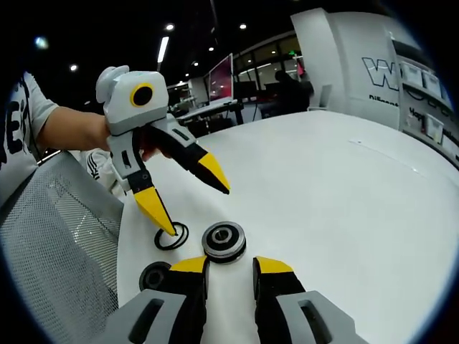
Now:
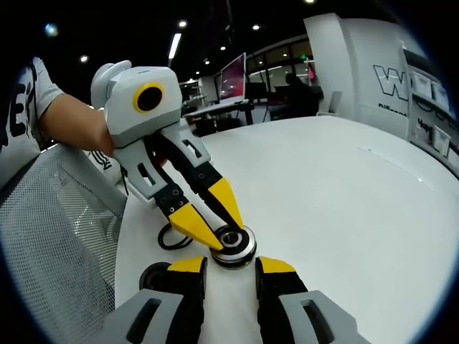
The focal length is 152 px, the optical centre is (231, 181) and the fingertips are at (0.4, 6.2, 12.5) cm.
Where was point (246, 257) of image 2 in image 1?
[236, 252]
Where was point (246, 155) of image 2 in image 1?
[236, 155]
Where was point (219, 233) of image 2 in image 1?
[211, 231]
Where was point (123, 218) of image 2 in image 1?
[121, 222]
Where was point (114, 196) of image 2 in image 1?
[111, 203]
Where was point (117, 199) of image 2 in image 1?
[115, 206]
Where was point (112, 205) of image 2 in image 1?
[109, 212]
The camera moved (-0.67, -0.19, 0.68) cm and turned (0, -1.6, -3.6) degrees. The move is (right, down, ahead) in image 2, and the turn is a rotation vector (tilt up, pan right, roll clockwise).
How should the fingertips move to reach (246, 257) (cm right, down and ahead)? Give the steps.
In image 1: (236, 252)
Lens distortion: small
Without the rotation = (236, 252) rotated by (0, 1.6, 3.6) degrees = (236, 252)
Disparity in x = 236 - 246 = -10 px
Pixels from centre = 236 - 231 = 5 px
Depth = (focal length · move right - pixels from centre · move ahead) / disparity = (152 · (-0.67) - 5 · 0.68) / (-10) = (-101.84 - 3.4) / (-10) = -105.24 / (-10) = 10.5 cm
Right of the camera ≈ 1.1 cm
Down from the camera ≈ 5.8 cm
From the fingertips = (right, down, depth) - fingertips = (1.1, 5.8, 10.5) - (0.4, 6.2, 12.5) = (0.7, -0.4, -2.0) cm
Would closing now pinch that exact spot? yes
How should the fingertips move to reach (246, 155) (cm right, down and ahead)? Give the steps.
In image 1: (236, 155)
Lens distortion: small
Without the rotation = (236, 155) rotated by (0, 1.6, 3.6) degrees = (242, 155)
Disparity in x = 242 - 246 = -4 px, too small to triangulate
Depth by eye ≈ 33.8 cm
Right of the camera = (x - centre x) · depth / focal length = (246 - 231) · 33.8 / 152 = 3.3 cm
Down from the camera = (y - centre y) · depth / focal length = (155 - 181) · 33.8 / 152 = -5.8 cm
From the fingertips = (right, down, depth) - fingertips = (3.3, -5.8, 33.8) - (0.4, 6.2, 12.5) = (2.9, -12.0, 21.3) cm
Would closing now pinch that exact spot? no
